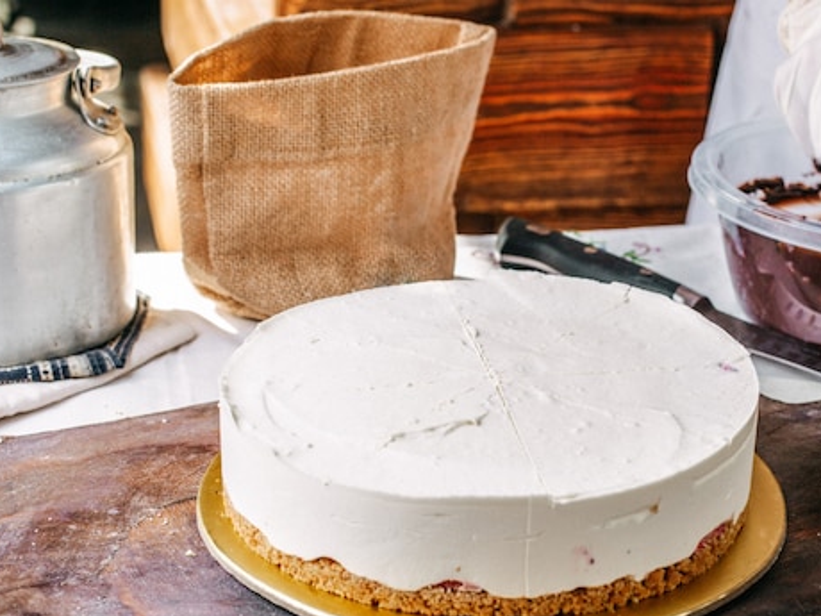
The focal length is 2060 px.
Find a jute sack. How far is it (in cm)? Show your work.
Location: (325, 154)
Edges: (186, 265), (493, 29)
Apparent size = √((493 − 186)² + (265 − 29)²) = 387 px
Physical size ≈ 21.4 cm
Distance from the camera = focal length × physical size / apparent size = 2060 × 21.4 / 387 = 113.9 cm
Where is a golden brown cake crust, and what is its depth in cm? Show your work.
Location: (480, 599)
Edges: (241, 538), (702, 574)
Apparent size = √((702 − 241)² + (574 − 538)²) = 462 px
Physical size ≈ 19.9 cm
Distance from the camera = focal length × physical size / apparent size = 2060 × 19.9 / 462 = 88.7 cm
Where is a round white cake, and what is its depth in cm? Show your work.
Location: (488, 443)
Edges: (220, 443), (750, 443)
Apparent size = 750 − 220 = 530 px
Physical size ≈ 23.1 cm
Distance from the camera = focal length × physical size / apparent size = 2060 × 23.1 / 530 = 89.8 cm
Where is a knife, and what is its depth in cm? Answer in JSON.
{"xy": [618, 268], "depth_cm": 116.5}
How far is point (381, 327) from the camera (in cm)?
98.5
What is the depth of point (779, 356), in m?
1.11
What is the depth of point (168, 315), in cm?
115.0
